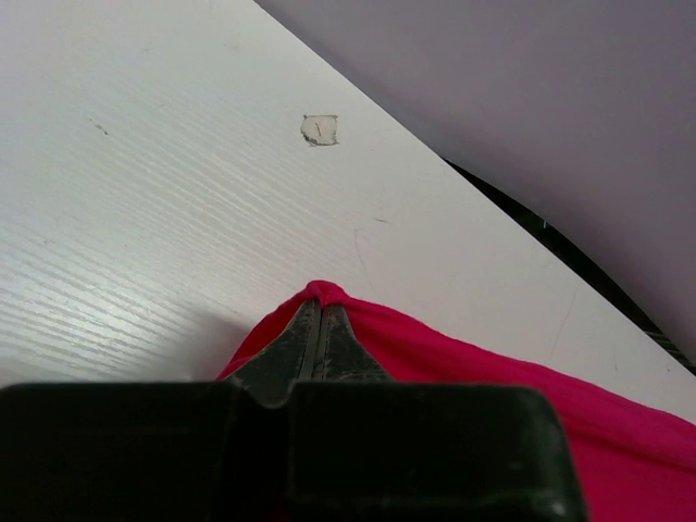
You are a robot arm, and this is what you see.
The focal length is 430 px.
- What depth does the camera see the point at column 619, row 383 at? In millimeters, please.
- 424 millimeters
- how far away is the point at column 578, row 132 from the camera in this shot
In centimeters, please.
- 32.0 centimeters
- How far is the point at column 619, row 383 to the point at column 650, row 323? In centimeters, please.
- 17.3 centimeters
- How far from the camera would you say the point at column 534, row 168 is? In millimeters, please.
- 366 millimeters
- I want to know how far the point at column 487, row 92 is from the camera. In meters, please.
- 0.304 meters
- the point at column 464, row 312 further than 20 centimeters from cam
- yes
